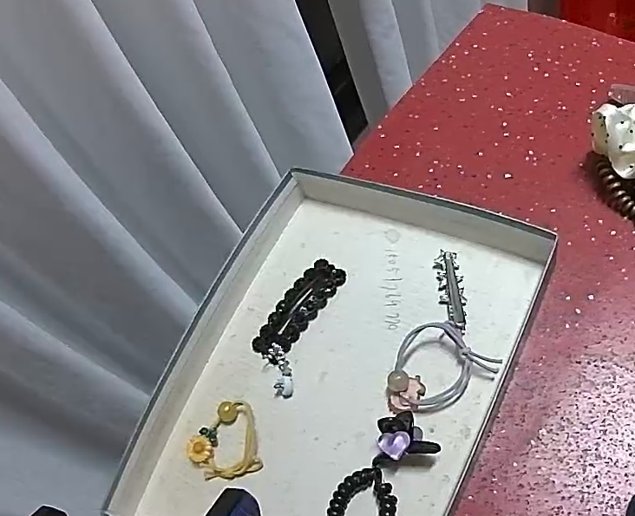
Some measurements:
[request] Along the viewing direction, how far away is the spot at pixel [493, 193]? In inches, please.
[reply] 15.4 inches
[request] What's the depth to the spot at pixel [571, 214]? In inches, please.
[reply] 14.2 inches
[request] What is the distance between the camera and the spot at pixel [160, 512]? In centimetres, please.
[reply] 33.8 centimetres
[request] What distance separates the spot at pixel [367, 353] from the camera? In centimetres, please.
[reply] 34.7 centimetres
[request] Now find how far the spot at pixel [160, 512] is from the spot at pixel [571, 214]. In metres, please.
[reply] 0.367 metres
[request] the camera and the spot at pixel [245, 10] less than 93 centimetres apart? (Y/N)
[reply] Y
